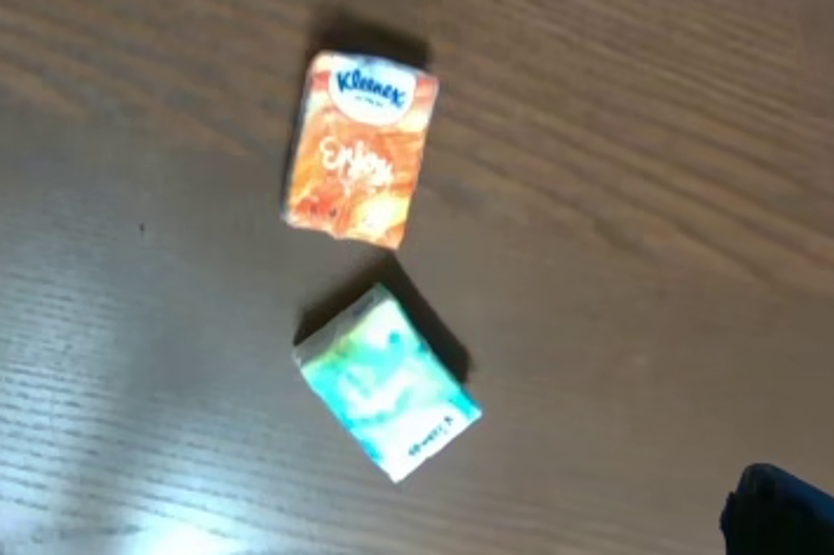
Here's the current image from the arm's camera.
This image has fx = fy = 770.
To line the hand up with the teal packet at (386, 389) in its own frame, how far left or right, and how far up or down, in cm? Right 1.6 cm / down 13.2 cm.
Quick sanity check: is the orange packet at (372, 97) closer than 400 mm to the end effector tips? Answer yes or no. Yes.
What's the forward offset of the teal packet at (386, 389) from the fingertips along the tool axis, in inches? 7.9 in.
